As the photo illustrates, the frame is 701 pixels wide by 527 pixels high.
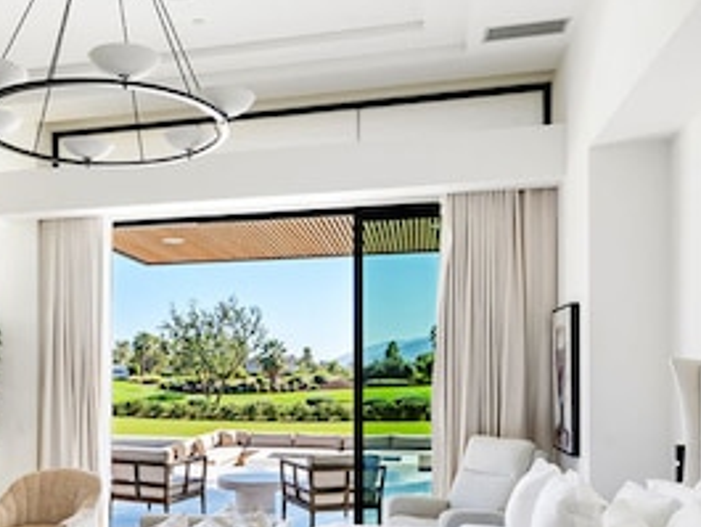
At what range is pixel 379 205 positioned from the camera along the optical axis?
5.96m

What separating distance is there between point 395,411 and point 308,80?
2611 millimetres

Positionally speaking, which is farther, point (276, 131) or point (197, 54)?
point (276, 131)

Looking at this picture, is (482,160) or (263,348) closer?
(482,160)

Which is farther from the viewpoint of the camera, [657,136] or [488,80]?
[488,80]

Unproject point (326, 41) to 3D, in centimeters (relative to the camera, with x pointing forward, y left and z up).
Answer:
(511, 21, 140)

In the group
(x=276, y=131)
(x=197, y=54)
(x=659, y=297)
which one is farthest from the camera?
(x=276, y=131)

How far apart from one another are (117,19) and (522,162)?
2.72m

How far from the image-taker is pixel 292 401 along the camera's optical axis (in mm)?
8636

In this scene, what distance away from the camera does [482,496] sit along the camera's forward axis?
4.79 m

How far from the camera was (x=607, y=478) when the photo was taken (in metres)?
4.22

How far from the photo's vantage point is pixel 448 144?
535 centimetres

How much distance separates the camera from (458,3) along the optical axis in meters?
4.72

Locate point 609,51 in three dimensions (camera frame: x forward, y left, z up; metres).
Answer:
(4.10, -1.19, 0.98)

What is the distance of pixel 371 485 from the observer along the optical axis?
5946 millimetres

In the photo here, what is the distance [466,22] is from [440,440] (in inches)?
110

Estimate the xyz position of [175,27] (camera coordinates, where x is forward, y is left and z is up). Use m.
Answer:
(4.76, 1.12, 1.44)

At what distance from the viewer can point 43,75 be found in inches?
208

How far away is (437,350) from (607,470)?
1.66 m

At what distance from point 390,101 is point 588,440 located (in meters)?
2.93

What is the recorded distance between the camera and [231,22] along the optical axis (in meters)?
4.76

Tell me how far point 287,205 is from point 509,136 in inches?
62.7

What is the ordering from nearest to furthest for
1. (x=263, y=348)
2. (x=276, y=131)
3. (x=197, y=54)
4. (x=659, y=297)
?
(x=659, y=297) < (x=197, y=54) < (x=276, y=131) < (x=263, y=348)
